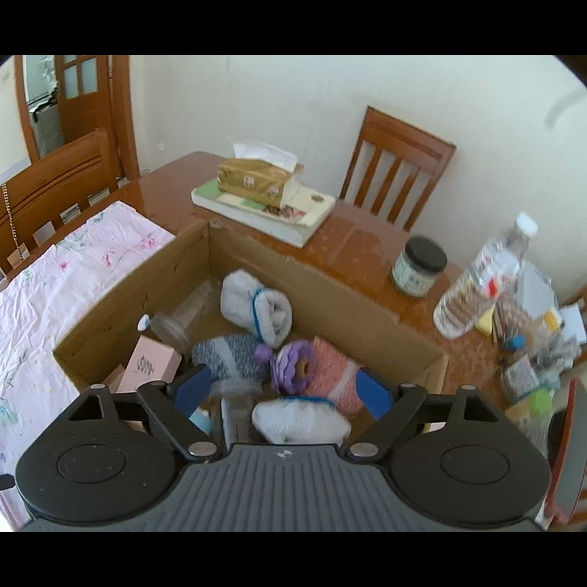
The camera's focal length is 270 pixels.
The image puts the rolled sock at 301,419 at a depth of 0.201 m.
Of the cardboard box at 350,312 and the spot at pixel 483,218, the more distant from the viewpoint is the spot at pixel 483,218.
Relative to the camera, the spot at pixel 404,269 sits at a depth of 0.384 m.
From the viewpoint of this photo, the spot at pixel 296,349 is 0.265 m away.
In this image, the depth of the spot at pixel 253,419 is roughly 0.216 m.
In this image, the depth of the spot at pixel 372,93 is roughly 0.801 m.
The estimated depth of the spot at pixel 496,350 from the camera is 0.371 m.
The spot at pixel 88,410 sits 0.069 m from the camera.
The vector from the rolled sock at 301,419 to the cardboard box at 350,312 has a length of 0.115 m.
